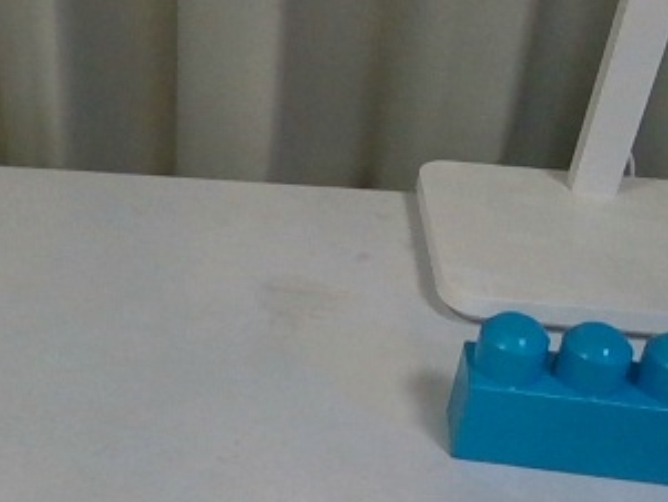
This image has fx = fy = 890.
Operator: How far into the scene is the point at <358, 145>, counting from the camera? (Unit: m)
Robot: About 0.667 metres.
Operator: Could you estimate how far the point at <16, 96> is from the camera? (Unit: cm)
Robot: About 60.4 centimetres.
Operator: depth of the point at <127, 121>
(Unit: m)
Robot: About 0.647 metres.
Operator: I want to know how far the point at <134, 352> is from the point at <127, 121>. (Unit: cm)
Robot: About 28.5 centimetres.
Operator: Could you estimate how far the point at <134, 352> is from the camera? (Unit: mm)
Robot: About 407 millimetres.
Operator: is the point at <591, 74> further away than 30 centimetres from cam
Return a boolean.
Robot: True
